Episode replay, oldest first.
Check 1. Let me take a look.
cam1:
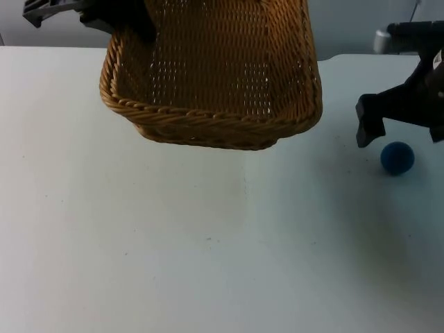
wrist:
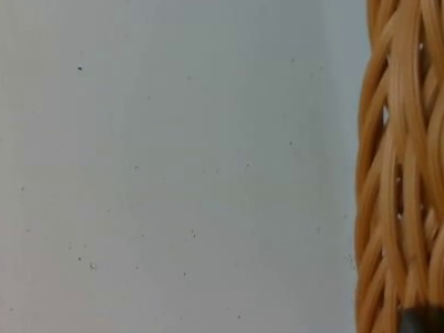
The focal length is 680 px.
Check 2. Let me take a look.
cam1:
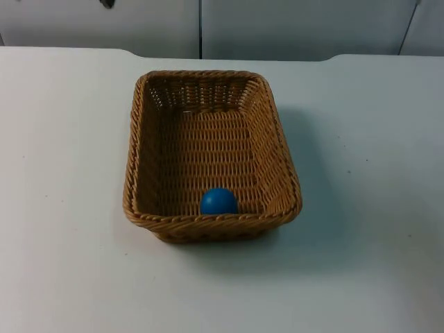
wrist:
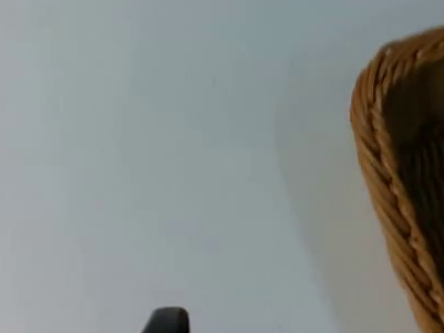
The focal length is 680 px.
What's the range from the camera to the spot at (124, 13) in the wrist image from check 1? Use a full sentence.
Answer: The z-distance from the camera to the spot at (124, 13) in the wrist image from check 1 is 28.5 cm.
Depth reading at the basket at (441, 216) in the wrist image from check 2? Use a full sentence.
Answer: The scene depth at the basket at (441, 216) in the wrist image from check 2 is 35.7 cm.
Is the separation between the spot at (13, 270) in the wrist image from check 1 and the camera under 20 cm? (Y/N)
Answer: N
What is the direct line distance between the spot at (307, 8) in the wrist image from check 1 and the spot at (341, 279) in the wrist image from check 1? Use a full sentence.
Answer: The vector from the spot at (307, 8) in the wrist image from check 1 to the spot at (341, 279) in the wrist image from check 1 has a length of 13.1 cm.
